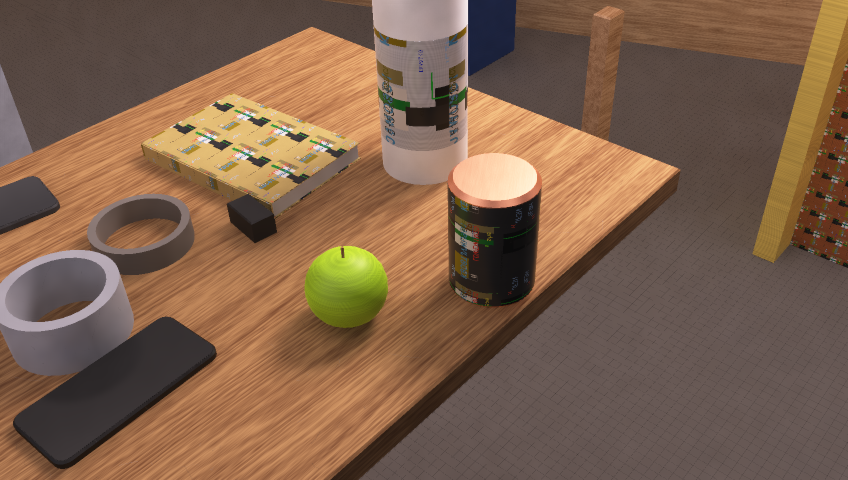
- the surface at (193, 122) vs the can located at (493, 229) farther: surface at (193, 122)
- farther target (the surface at (370, 36), the surface at (162, 157)): surface at (370, 36)
- the book located at (252, 153) depth value (cm): 86.5
- the surface at (134, 234) camera depth (cm): 79.5
- the surface at (185, 100) distance from lens (cm): 99.7
